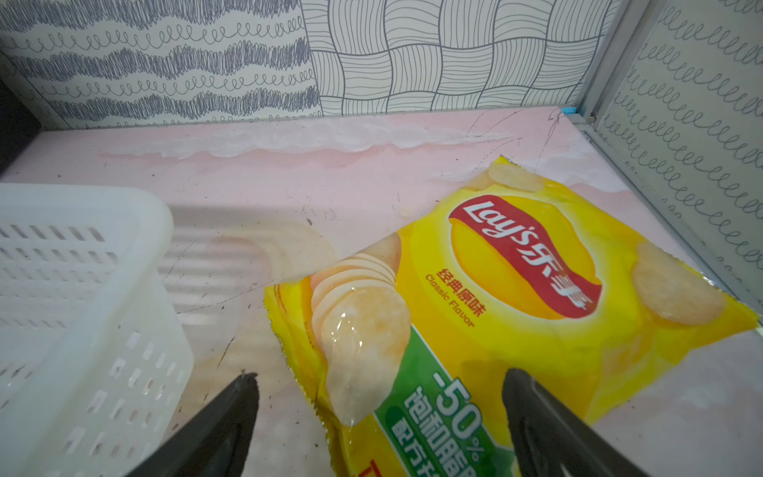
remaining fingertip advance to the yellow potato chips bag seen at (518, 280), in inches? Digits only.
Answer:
1.6
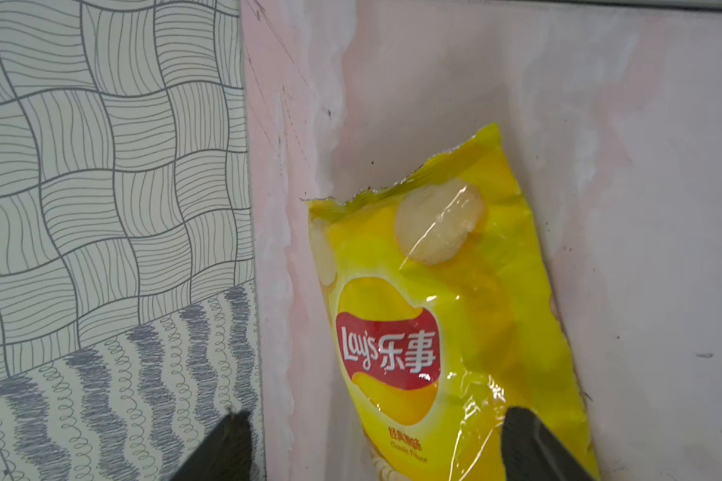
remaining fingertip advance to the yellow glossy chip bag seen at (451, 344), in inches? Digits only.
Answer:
3.1
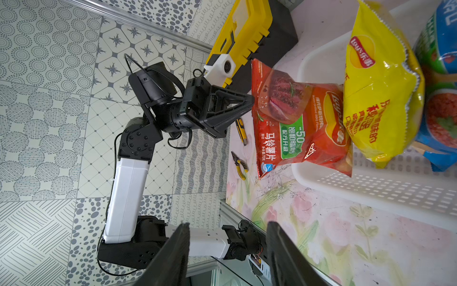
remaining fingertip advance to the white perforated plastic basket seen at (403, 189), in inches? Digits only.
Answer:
5.1
